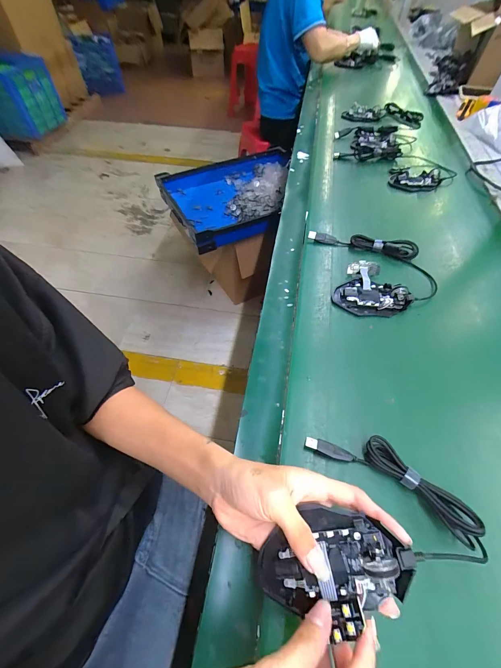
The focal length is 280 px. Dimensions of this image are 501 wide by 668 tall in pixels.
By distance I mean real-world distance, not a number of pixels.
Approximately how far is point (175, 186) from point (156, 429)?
1162mm

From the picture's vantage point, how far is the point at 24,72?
174.2 cm

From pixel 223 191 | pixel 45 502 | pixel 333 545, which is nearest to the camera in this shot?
pixel 333 545

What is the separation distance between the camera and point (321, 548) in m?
0.232

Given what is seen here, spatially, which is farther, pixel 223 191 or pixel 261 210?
pixel 223 191

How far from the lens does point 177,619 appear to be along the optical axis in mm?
378

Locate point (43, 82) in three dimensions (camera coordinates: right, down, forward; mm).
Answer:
(-1360, -1650, 1863)

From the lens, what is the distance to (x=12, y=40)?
1761 millimetres

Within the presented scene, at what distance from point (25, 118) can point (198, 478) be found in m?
2.525

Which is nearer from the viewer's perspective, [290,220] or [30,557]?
[30,557]

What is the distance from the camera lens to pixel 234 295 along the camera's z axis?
1422 mm

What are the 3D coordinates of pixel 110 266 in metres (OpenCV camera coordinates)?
(-0.758, -0.365, 1.538)

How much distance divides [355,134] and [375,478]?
0.849 metres

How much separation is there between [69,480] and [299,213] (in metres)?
0.560

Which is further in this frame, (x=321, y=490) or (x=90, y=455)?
(x=90, y=455)

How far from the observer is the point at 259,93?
1.229 m

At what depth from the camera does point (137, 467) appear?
1.315 ft

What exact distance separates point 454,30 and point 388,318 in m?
1.575

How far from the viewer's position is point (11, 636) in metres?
0.232

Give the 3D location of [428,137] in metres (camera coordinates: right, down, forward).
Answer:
(0.664, -0.733, 1.060)

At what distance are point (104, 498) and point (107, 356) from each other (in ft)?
0.537

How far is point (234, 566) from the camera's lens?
0.269m

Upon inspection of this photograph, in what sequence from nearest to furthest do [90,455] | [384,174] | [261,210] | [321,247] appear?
1. [90,455]
2. [321,247]
3. [384,174]
4. [261,210]
